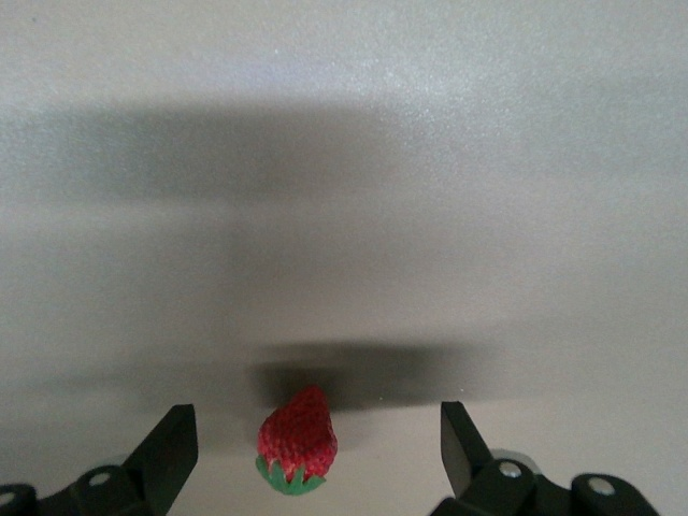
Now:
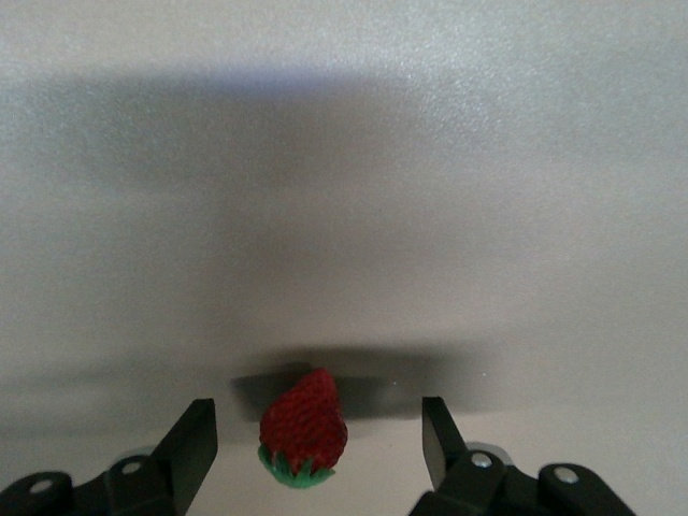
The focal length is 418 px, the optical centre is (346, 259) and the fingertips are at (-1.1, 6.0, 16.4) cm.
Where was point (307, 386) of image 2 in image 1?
[301, 401]
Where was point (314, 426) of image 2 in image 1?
[307, 437]
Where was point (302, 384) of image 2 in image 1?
[296, 399]
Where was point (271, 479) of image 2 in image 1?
[267, 485]
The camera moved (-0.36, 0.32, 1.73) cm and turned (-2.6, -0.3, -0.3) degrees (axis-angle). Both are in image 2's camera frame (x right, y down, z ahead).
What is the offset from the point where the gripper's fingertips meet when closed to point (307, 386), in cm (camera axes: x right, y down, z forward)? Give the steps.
Match in image 1: (301, 401)
Lens distortion: small
With the camera's turn undone = (301, 401) rotated by (2.6, 0.3, 0.3) degrees = (303, 380)
Parallax in y = 380 - 386 = -6 px, too small to triangulate
Depth ≈ 14.7 cm
Right of the camera = (x - centre x) · depth / focal length = (307 - 346) · 14.7 / 418 = -1.4 cm
Down from the camera = (y - centre y) · depth / focal length = (386 - 259) · 14.7 / 418 = 4.5 cm
Offset = (right, down, depth) - fingertips = (-1.4, 4.5, 14.7) - (-1.1, 6.0, 16.4) = (-0.3, -1.5, -1.7) cm
Would closing now pinch that exact spot? maybe
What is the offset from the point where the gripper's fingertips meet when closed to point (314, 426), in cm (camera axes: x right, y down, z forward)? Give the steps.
Match in image 1: (307, 437)
Lens distortion: small, but the parallax is too slight for a reliable depth
Depth ≈ 13.7 cm
Right of the camera = (x - centre x) · depth / focal length = (314 - 346) · 13.7 / 418 = -1.0 cm
Down from the camera = (y - centre y) · depth / focal length = (426 - 259) · 13.7 / 418 = 5.5 cm
Offset = (right, down, depth) - fingertips = (-1.0, 5.5, 13.7) - (-1.1, 6.0, 16.4) = (0.1, -0.5, -2.7) cm
Would closing now pinch that exact spot? maybe
